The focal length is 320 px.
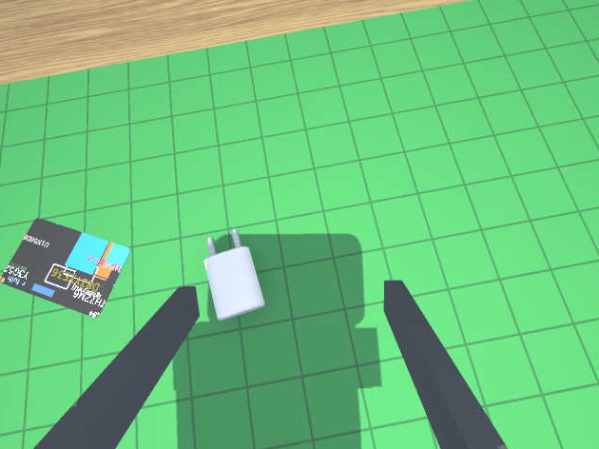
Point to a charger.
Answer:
[233,280]

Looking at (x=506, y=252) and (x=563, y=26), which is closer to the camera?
(x=506, y=252)

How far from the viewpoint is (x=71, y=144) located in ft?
0.910

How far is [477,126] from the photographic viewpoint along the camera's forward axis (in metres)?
0.263

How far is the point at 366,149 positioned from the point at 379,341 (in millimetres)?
148

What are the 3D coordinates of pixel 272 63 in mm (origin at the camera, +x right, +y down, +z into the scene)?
(-25, -147, 293)

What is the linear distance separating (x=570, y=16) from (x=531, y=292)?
263 millimetres

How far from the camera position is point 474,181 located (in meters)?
0.249

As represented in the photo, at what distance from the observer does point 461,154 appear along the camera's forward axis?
257 mm

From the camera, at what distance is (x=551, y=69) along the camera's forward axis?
27.7 cm

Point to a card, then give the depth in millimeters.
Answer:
[66,266], 244 millimeters

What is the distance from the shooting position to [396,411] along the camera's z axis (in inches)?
8.06

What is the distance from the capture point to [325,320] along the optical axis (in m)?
0.224

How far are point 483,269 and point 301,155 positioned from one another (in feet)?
0.528

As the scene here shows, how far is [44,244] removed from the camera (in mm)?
250

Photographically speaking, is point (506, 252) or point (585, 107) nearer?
point (506, 252)

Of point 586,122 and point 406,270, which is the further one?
point 586,122

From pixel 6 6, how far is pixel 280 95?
1.797 m

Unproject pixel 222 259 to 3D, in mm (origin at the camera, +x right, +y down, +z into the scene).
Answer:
(-54, 24, 224)
